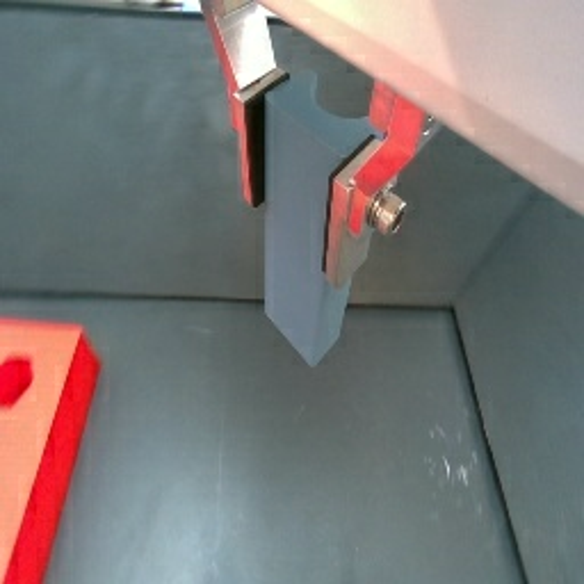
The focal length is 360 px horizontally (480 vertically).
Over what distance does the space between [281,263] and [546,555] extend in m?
0.286

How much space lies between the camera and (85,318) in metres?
0.372

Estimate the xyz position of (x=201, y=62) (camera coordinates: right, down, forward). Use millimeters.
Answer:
(-81, -167, 343)

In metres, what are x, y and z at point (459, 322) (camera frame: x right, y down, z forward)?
(0.189, 0.025, 0.385)

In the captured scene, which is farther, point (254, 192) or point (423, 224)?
point (423, 224)

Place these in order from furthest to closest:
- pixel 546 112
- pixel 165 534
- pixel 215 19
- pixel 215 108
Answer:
pixel 215 108
pixel 165 534
pixel 215 19
pixel 546 112

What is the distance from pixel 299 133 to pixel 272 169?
0.022 meters

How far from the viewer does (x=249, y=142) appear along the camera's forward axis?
134mm

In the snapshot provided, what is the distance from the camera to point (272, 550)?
0.288 metres

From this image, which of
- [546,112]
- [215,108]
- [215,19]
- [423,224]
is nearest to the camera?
[546,112]

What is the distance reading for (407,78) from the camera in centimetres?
7.4

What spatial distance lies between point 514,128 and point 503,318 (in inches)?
13.55

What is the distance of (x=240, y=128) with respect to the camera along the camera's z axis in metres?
0.132

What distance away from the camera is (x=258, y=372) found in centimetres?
35.7

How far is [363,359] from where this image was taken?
370 mm

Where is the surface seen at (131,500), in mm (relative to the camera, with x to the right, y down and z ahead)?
(-130, 132, 298)

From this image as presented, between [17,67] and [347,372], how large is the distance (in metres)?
0.391

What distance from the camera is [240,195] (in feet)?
1.199

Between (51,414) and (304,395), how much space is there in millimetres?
215

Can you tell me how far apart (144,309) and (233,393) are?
122 mm

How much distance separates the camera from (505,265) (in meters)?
0.370

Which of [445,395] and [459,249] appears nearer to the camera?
[445,395]

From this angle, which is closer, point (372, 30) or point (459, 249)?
point (372, 30)
